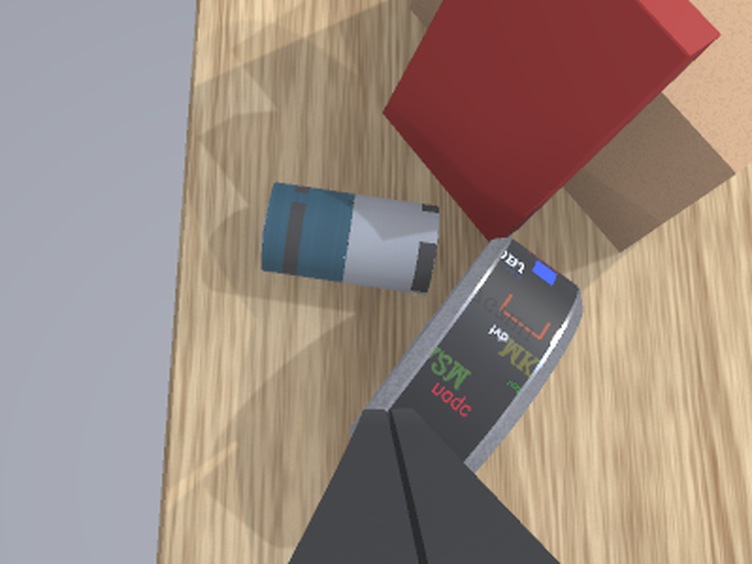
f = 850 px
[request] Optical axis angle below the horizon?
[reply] roughly 77 degrees
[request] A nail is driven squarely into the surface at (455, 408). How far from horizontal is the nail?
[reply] roughly 64 degrees
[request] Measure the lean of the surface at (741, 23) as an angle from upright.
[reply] roughly 90 degrees
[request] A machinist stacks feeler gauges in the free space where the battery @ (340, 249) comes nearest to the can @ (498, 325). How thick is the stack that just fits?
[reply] roughly 7 mm
